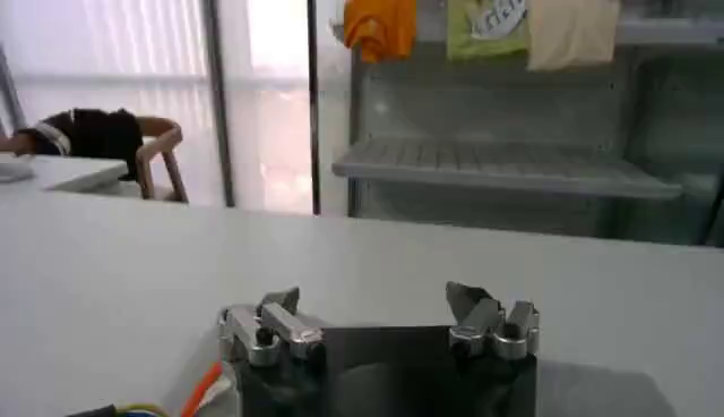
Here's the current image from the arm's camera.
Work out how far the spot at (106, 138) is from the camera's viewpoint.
around 159.4cm
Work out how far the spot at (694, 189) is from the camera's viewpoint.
around 90.4cm
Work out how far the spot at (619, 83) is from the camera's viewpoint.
around 119.3cm
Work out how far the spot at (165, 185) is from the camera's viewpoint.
around 188.0cm
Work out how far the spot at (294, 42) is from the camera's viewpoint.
around 156.8cm
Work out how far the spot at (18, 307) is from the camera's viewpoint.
around 33.1cm
